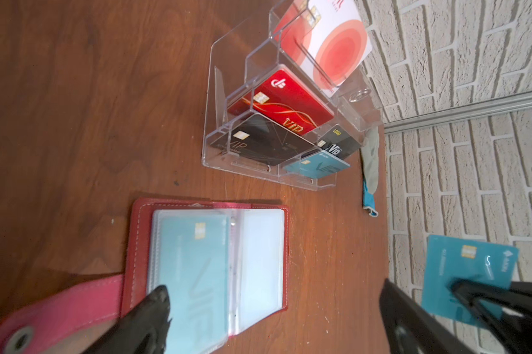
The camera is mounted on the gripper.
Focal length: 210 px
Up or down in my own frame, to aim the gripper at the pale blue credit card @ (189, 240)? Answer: To aim directly at the pale blue credit card @ (189, 240), the end effector must shift, in its own frame, down.
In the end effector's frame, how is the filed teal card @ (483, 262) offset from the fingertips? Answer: Measured from the fingertips in the tool frame, the filed teal card @ (483, 262) lies 167 mm to the right, 48 mm down and 58 mm forward.
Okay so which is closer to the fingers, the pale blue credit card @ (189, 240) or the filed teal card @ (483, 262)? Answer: Between the pale blue credit card @ (189, 240) and the filed teal card @ (483, 262), the end effector is closest to the pale blue credit card.
